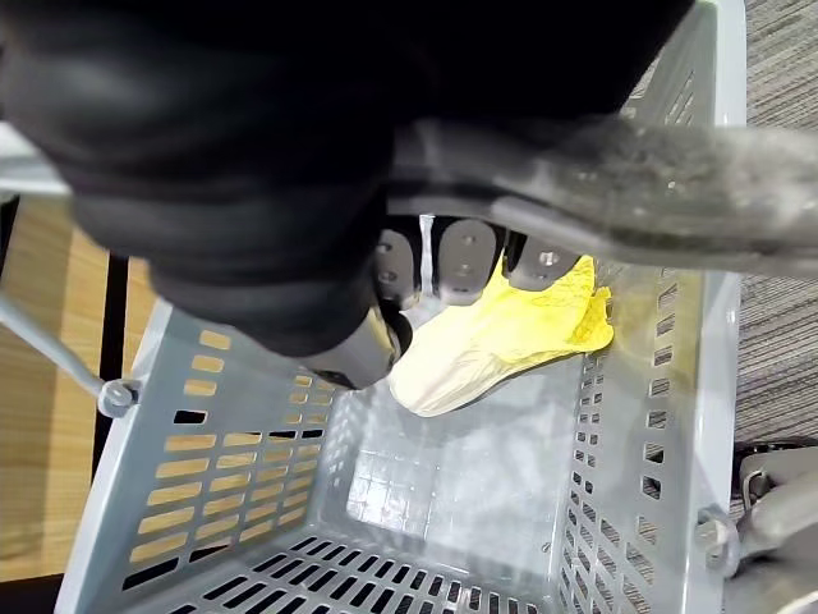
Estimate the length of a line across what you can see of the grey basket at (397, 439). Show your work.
Physical size ~ 26.4 cm
Opposite edges: (109, 439), (731, 439)
Apparent size = 731 - 109 = 622 px
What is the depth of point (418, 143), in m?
0.061
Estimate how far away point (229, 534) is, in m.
0.259
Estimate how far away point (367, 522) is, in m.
0.336
